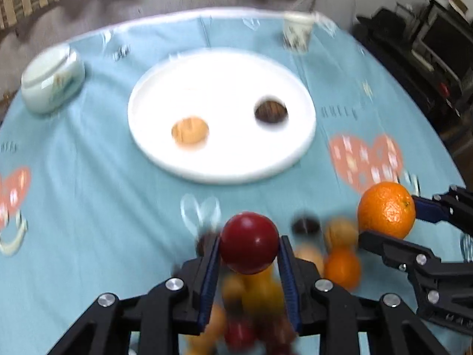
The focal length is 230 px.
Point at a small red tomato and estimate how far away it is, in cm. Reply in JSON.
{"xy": [248, 243], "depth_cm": 10.6}
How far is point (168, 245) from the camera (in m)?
0.220
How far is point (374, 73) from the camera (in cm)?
42.7
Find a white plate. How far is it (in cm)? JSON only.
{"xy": [220, 86], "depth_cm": 33.9}
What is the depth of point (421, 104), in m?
0.781
